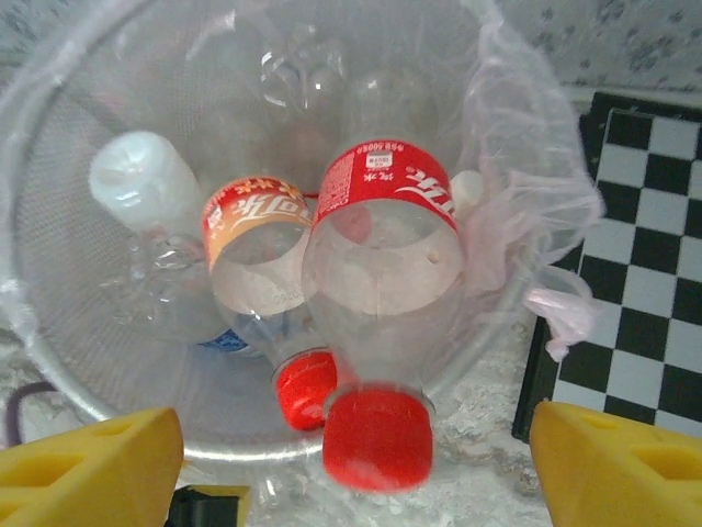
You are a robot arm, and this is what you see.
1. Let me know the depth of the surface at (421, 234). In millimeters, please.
156 millimeters or so.
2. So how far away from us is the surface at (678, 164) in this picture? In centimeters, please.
The surface at (678, 164) sits about 40.7 centimeters away.
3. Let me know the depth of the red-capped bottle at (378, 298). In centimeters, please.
It's 14.7 centimeters away.
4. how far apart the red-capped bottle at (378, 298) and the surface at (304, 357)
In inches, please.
Somewhere around 1.7 inches.
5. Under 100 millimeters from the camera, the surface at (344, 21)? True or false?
false
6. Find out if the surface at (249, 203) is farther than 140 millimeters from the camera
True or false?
true
